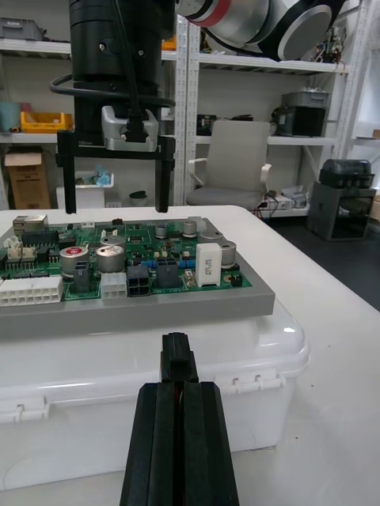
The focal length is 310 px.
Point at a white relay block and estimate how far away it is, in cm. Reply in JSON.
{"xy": [209, 258], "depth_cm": 18.6}
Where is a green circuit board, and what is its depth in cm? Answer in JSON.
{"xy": [142, 243], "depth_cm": 25.6}
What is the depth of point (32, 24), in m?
2.037
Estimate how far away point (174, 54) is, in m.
2.266
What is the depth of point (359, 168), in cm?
261.1
